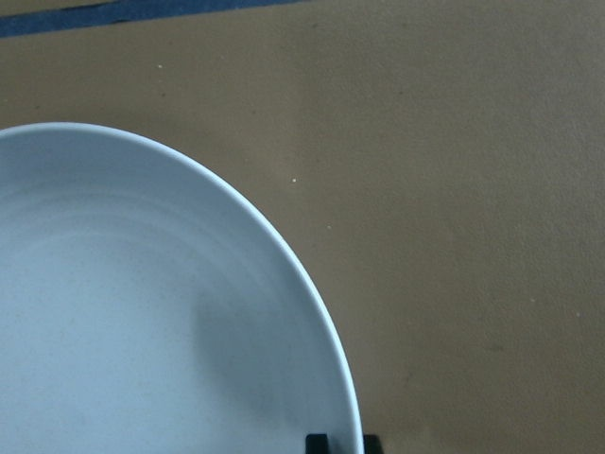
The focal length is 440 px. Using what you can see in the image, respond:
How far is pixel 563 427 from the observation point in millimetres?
149

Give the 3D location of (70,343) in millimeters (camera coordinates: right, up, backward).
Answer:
(-95, -48, -178)

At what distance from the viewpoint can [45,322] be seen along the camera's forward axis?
180 millimetres

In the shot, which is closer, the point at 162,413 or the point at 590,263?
the point at 590,263

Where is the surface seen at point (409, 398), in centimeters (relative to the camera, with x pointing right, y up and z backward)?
(3.8, -6.3, -15.8)

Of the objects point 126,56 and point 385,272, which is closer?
point 385,272

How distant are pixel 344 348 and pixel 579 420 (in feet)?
0.272

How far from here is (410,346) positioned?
0.159 m

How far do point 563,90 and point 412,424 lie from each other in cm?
13.0

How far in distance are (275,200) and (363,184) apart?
3.4 cm

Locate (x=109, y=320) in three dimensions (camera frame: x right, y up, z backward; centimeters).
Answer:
(-7.8, -3.8, -17.6)

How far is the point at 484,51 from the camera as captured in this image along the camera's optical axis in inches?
6.18

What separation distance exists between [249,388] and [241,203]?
7.1 centimetres

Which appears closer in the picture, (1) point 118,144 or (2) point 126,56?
(1) point 118,144

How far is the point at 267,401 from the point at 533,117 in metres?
0.141

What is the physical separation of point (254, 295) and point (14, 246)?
4.09 inches

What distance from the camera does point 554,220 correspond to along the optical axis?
0.151 metres

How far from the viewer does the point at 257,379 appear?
6.52 inches

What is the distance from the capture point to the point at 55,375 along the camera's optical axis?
17.8 cm

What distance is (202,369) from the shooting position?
0.170 metres

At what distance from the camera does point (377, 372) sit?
161 mm
